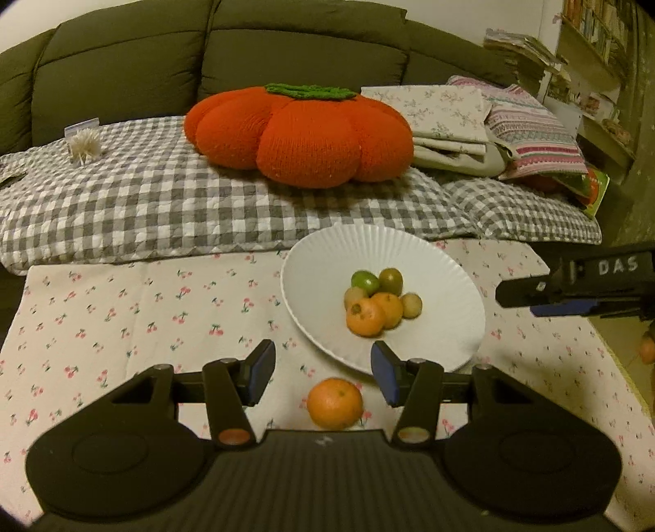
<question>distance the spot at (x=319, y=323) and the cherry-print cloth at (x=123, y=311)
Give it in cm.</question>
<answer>~21.0 centimeters</answer>
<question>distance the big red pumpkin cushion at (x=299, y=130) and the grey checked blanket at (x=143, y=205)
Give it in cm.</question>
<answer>~21.4 centimeters</answer>
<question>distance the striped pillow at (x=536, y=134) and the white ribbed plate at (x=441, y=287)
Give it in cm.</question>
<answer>~56.3 centimeters</answer>
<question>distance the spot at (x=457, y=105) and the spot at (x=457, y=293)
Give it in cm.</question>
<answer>~51.1 centimeters</answer>
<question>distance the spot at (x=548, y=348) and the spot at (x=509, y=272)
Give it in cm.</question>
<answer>~14.5 centimeters</answer>
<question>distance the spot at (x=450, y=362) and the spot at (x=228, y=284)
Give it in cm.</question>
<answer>~23.9 centimeters</answer>
